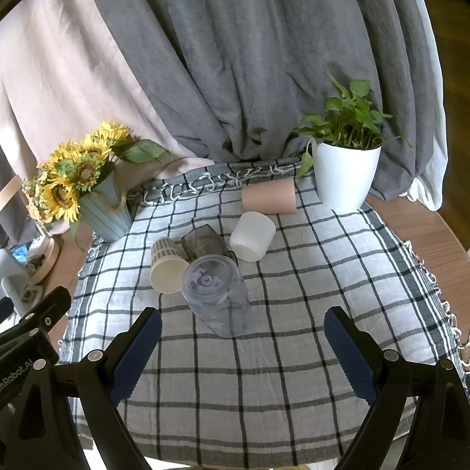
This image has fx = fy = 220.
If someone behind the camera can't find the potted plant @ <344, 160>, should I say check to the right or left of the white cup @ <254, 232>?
Right
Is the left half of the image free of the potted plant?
Yes
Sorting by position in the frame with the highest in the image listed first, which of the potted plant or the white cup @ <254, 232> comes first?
The potted plant
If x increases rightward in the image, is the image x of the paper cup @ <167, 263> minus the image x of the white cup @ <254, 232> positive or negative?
Negative
